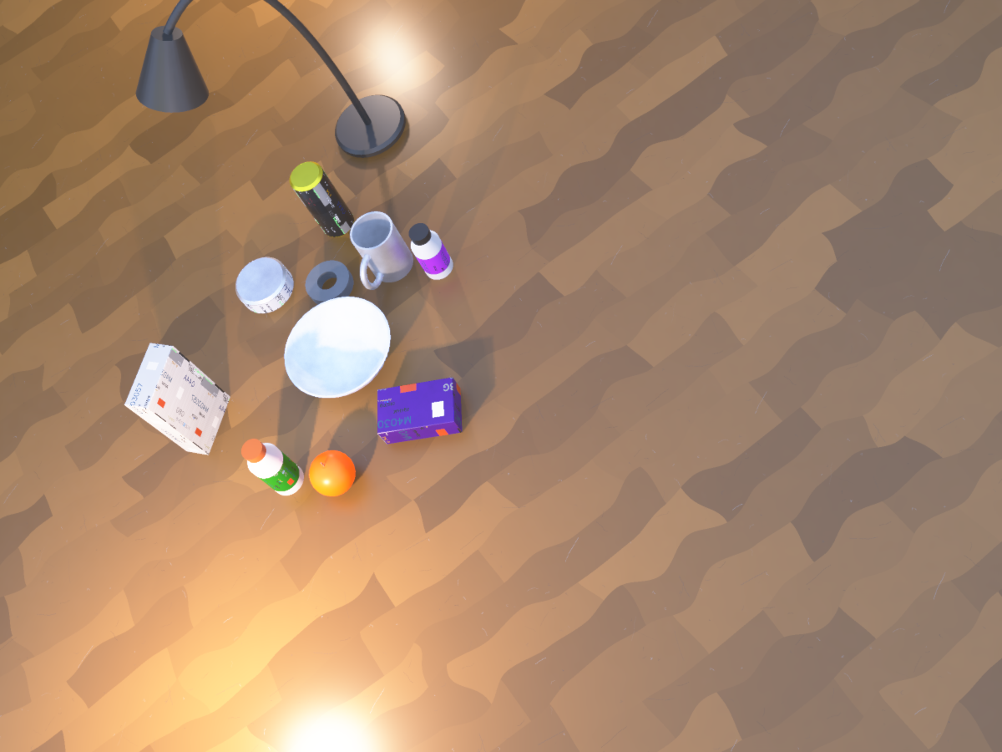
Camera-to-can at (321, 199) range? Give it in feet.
5.4 feet
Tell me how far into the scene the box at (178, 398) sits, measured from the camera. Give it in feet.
5.0 feet
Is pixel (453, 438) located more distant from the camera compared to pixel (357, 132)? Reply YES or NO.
NO
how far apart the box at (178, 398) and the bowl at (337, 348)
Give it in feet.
0.8 feet
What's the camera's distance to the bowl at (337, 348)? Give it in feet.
5.4 feet
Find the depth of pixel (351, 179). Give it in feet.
5.8 feet
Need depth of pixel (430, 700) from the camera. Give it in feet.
4.5 feet
